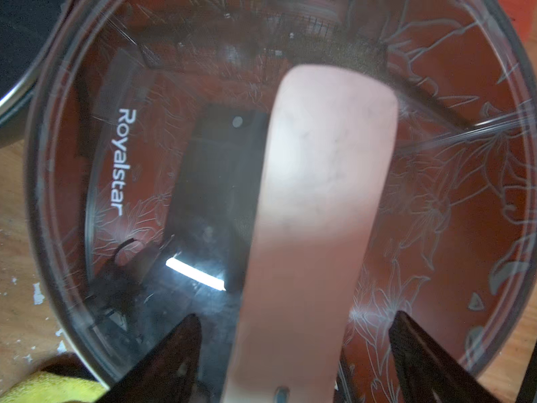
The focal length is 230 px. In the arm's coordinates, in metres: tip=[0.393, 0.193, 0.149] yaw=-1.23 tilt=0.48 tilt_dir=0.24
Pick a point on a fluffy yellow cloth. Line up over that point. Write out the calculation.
Fluffy yellow cloth: at (45, 388)
Where the gripper would land: (298, 325)
Error right in the image: about -0.218 m
Error up in the image: about -0.109 m
Image right, in the arm's axes = (cos(yaw), sin(yaw)) = (cos(-1.23), sin(-1.23)) = (0.334, -0.942)
Image up, in the arm's axes = (-sin(yaw), cos(yaw)) = (0.942, 0.334)
Move = error right * image right + error up * image up = -0.218 * (0.334, -0.942) + (-0.109) * (0.942, 0.334) = (-0.175, 0.169) m
Goal = tip + move = (0.393, 0.193) + (-0.175, 0.169) = (0.218, 0.362) m
Distance to move = sqrt((-0.175)^2 + 0.169^2) = 0.243 m
Lined up before the move (within 0.02 m)? 0.243 >= 0.02, so no
